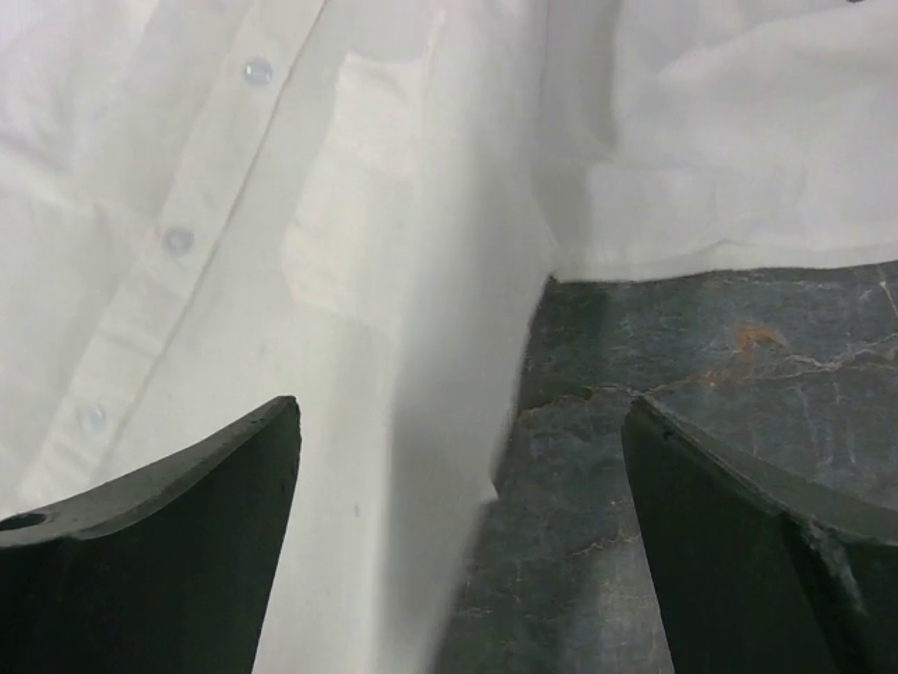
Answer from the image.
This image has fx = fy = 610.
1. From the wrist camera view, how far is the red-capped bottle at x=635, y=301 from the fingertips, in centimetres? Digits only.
Not visible
